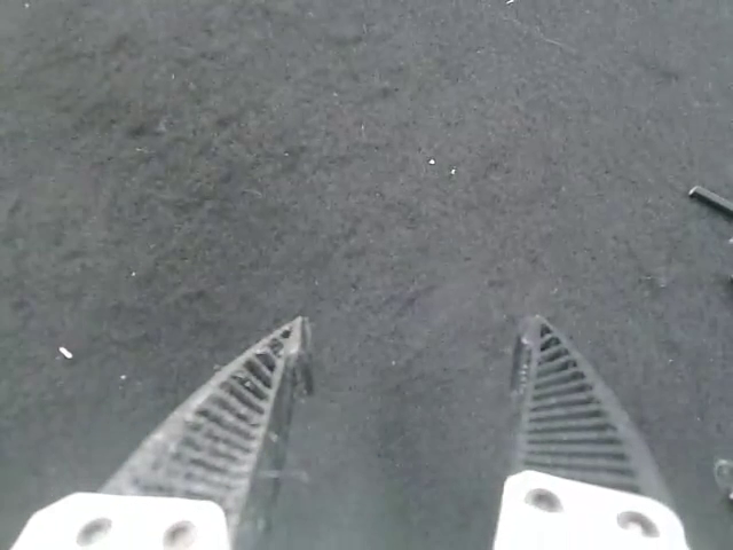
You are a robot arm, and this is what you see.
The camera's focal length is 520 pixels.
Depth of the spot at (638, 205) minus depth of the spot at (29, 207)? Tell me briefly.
The spot at (638, 205) is farther by 0.030 meters.
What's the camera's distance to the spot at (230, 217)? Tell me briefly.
The spot at (230, 217) sits about 0.179 meters away.
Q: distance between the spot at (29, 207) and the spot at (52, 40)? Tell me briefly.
Looks like 0.066 meters.
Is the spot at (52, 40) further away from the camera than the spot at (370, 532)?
Yes.
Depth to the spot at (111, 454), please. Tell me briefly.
0.153 meters or so.
